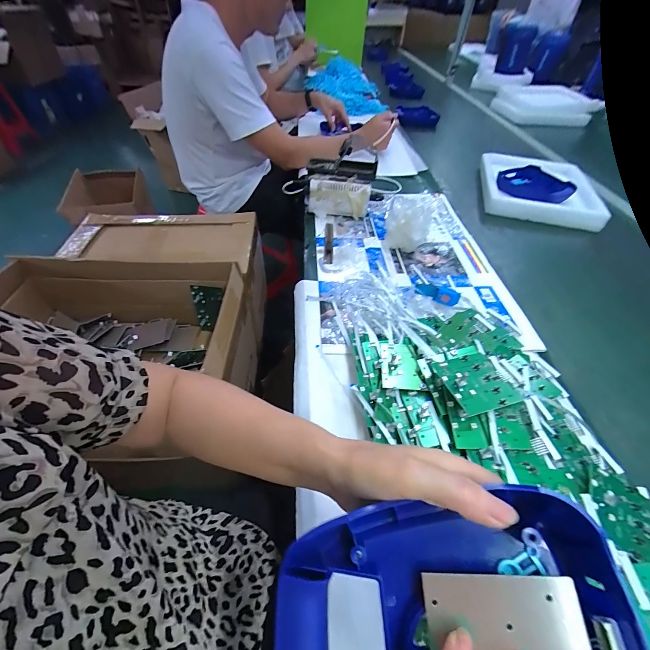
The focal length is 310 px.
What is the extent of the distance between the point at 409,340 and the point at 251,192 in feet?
2.962

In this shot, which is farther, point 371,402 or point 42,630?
point 371,402

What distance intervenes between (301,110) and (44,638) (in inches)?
60.67

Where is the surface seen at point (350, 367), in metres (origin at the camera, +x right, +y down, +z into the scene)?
(0.039, 0.065, 0.478)

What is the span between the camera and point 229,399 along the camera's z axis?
296mm

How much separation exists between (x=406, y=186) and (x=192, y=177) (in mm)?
763

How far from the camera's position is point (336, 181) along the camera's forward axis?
0.729 metres

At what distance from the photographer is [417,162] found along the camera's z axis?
118.6cm

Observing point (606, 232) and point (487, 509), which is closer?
point (487, 509)

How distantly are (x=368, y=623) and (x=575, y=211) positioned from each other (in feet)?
3.165

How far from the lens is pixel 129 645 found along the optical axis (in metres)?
0.233

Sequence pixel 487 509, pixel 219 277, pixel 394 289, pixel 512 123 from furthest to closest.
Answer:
pixel 512 123, pixel 219 277, pixel 394 289, pixel 487 509

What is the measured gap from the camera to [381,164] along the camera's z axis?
1087 mm

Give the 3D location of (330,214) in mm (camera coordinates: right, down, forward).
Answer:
(14, -277, 779)

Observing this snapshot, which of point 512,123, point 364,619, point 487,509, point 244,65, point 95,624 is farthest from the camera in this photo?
point 512,123

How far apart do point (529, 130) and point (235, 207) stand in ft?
5.048

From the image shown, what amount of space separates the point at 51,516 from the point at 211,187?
1127 mm

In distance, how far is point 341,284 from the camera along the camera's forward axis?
1.993 feet

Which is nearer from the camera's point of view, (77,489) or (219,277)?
(77,489)

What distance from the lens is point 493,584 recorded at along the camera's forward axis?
17.7cm

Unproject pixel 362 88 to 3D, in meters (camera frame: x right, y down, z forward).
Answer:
(0.201, -1.251, 1.648)

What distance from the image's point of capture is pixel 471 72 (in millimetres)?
1941

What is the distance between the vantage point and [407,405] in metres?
0.390
